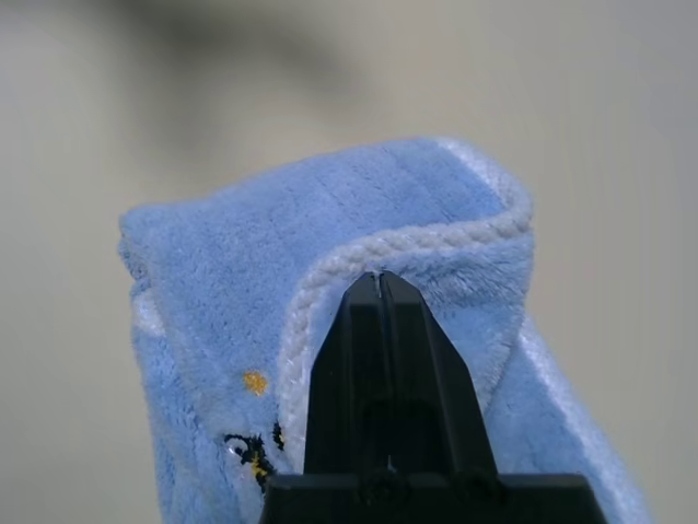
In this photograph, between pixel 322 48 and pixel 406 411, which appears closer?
pixel 406 411

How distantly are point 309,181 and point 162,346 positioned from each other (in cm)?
7.7

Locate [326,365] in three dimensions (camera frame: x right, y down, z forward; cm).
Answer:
(-0.5, 2.3, 9.7)

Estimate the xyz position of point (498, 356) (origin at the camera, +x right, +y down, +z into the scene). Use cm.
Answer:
(4.6, 2.9, 13.2)

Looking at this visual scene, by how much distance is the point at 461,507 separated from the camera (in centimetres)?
6.3

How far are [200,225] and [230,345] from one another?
4.4cm

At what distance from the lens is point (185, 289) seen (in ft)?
0.480

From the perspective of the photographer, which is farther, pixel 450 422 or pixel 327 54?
pixel 327 54

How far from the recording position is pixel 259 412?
5.28 inches

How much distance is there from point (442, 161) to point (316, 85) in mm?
104

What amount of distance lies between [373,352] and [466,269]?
0.173ft

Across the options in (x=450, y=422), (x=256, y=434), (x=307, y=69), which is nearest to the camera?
(x=450, y=422)

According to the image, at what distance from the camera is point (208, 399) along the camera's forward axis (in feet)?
0.450

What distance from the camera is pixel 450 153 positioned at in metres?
0.153

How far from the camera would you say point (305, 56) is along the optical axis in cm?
22.7

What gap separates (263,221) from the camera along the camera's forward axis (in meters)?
0.151

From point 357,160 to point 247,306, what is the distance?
65 mm

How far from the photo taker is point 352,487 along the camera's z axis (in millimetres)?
64

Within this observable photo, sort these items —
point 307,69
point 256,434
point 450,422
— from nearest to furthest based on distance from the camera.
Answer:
point 450,422
point 256,434
point 307,69

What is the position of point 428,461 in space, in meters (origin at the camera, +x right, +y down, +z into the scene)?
(0.015, 0.038, 0.083)

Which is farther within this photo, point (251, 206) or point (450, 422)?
point (251, 206)

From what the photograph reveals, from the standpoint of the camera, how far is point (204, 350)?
141mm

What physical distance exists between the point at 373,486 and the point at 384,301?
0.055 meters
